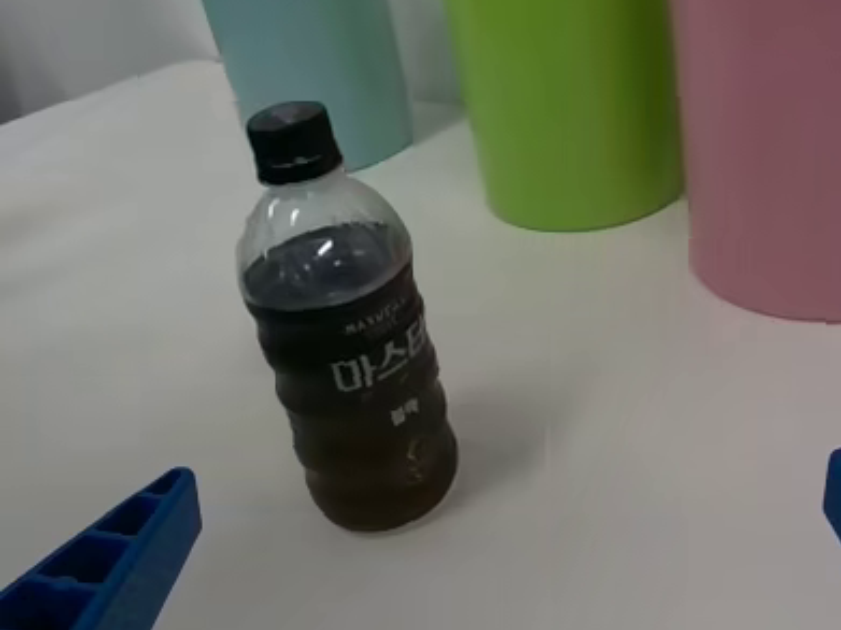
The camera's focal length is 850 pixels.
What's the actual width across the bottle (centimeters)? No need to be exact. Digits only.
6
quick check: the bottle or the pink bin closer to cam?
bottle
